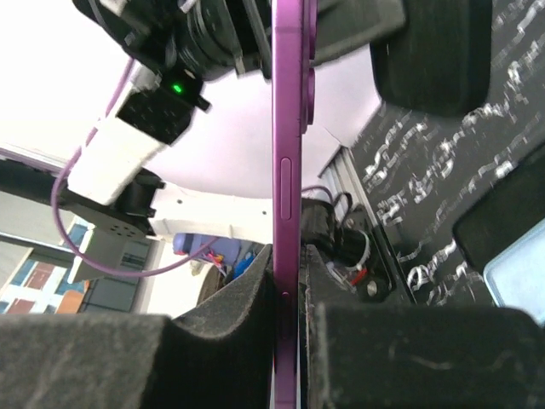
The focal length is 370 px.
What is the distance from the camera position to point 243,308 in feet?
0.266

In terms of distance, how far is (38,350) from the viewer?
3.3 cm

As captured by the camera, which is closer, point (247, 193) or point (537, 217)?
point (537, 217)

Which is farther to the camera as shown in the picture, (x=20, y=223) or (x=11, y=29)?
(x=20, y=223)

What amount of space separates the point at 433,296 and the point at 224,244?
80.1 cm

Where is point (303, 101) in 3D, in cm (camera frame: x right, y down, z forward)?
(0.8, -2.7, 9.6)

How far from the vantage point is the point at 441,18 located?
0.142 m

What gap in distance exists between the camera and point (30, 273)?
2886 millimetres

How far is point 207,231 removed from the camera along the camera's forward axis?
532 millimetres

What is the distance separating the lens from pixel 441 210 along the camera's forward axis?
1.519 feet

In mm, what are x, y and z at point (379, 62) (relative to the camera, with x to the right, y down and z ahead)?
(56, -74, 188)

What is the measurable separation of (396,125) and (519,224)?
328mm

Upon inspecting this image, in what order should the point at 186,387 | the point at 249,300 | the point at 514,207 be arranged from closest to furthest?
1. the point at 186,387
2. the point at 249,300
3. the point at 514,207

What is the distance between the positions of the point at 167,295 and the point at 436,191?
2013mm

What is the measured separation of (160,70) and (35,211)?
3418 mm

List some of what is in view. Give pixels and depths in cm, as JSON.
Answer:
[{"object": "phone", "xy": [288, 128], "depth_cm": 9.6}]

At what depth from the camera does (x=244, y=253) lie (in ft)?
3.627

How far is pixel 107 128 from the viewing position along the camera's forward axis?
0.378 m
